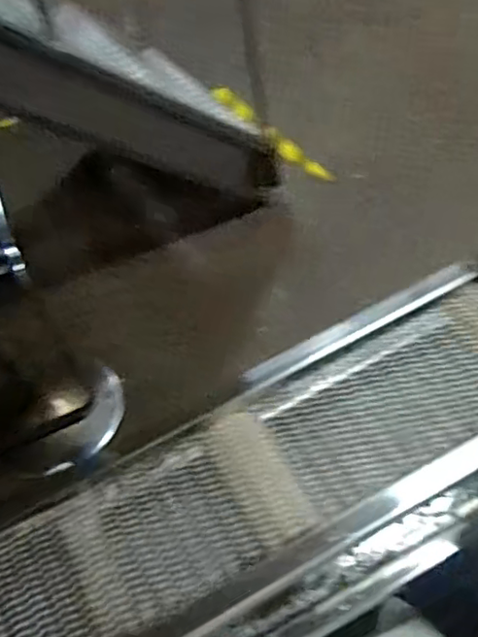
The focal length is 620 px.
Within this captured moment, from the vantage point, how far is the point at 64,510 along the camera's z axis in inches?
23.47

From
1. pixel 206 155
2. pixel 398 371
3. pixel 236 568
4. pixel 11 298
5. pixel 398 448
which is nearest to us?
pixel 236 568

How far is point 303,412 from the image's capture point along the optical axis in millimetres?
625

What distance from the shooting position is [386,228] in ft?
7.170

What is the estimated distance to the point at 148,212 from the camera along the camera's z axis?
6.415 ft

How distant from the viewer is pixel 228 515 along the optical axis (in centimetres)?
55.8

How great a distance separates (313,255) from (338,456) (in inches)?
58.99

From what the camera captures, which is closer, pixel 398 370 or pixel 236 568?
pixel 236 568

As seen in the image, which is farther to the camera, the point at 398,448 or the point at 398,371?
the point at 398,371

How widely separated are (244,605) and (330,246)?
162.4 cm

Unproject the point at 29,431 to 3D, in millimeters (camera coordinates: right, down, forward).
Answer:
(-503, 272, 1482)

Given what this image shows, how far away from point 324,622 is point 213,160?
5.188ft

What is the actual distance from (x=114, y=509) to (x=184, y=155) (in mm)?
1504

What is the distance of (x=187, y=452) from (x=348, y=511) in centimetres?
17.7

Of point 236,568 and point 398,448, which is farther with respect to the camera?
point 398,448

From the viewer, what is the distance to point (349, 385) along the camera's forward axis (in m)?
0.642

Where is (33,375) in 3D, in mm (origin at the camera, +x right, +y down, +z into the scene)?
(-511, 144, 1557)

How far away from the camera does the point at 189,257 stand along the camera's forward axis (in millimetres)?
1995

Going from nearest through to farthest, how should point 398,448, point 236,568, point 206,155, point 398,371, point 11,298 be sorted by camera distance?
point 236,568 < point 398,448 < point 398,371 < point 11,298 < point 206,155

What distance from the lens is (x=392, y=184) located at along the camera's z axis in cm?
225.3

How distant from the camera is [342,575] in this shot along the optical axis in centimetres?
63.6

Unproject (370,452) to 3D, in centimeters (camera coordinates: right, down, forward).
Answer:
(12.6, 12.7, 58.1)

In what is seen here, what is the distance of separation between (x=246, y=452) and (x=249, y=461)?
0.039ft
